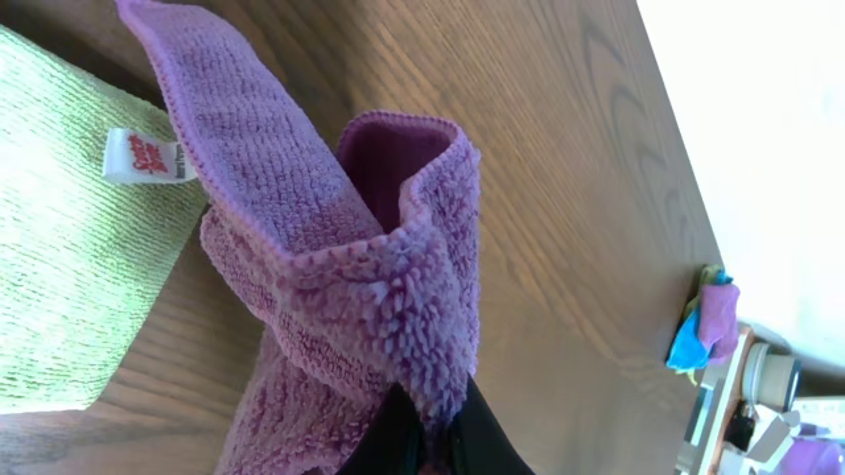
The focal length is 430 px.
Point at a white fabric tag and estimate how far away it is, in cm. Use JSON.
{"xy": [136, 157], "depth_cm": 14.9}
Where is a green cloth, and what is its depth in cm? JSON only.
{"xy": [60, 251], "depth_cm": 14.4}
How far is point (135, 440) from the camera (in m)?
0.21
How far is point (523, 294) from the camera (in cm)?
41.1
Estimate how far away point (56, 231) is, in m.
0.14
